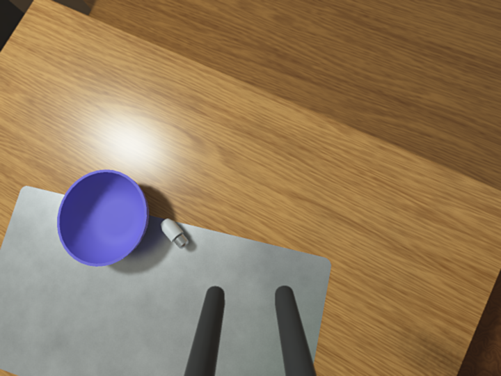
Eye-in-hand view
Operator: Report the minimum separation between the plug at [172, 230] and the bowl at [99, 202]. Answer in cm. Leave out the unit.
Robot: 1.4
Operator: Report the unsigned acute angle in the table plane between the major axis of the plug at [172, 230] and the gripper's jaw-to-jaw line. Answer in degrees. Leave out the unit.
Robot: 47
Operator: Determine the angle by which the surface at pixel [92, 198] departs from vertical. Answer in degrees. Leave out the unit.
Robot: 52
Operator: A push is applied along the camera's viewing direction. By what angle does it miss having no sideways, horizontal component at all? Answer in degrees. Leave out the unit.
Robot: 10
